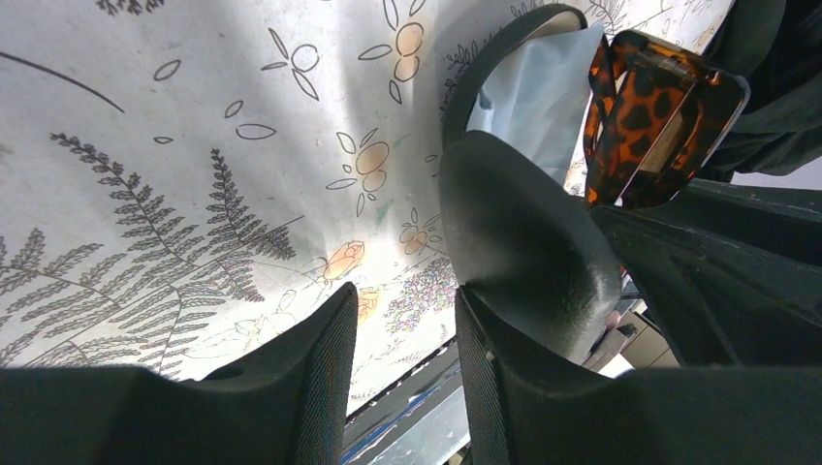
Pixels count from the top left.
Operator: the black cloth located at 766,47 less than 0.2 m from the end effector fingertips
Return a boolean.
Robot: False
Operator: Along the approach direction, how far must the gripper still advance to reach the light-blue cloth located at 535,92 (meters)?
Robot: 0.054 m
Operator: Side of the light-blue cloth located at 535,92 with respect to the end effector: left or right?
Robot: Right
